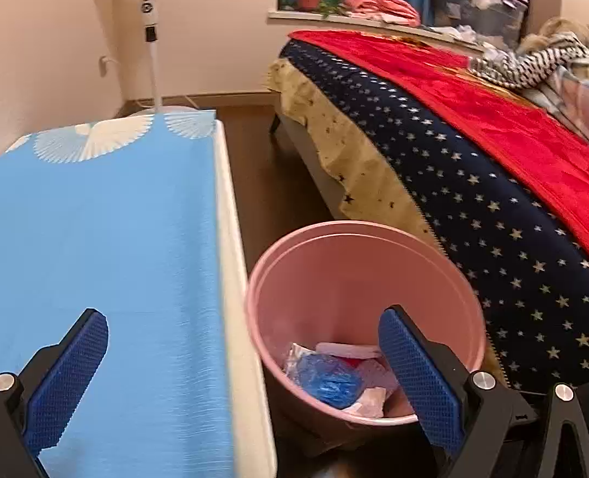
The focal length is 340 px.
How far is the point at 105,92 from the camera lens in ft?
3.716

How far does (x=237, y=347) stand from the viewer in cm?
25.4

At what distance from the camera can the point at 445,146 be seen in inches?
14.29

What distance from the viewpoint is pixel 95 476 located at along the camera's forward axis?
155 millimetres

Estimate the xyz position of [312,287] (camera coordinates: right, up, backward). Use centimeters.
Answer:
(2.4, -6.3, -43.4)

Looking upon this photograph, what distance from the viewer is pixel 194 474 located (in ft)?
0.574

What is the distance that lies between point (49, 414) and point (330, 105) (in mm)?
715

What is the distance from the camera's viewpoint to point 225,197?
41.9 cm

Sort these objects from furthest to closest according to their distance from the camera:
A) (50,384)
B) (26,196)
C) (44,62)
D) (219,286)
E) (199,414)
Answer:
1. (44,62)
2. (26,196)
3. (219,286)
4. (199,414)
5. (50,384)

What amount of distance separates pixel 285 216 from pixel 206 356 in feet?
2.506

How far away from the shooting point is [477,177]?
317mm

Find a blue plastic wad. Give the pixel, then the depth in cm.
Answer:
[323, 377], 43.4 cm

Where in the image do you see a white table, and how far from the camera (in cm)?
[242, 353], 25.2 cm

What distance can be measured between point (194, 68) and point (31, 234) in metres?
1.372

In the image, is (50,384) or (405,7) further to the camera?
(405,7)

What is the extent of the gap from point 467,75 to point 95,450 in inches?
37.58

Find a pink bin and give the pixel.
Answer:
(362, 276)

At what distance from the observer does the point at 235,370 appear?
0.784 ft

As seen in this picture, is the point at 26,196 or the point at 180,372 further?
the point at 26,196

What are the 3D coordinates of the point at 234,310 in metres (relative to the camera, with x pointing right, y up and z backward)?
(-0.051, -0.062, -0.281)
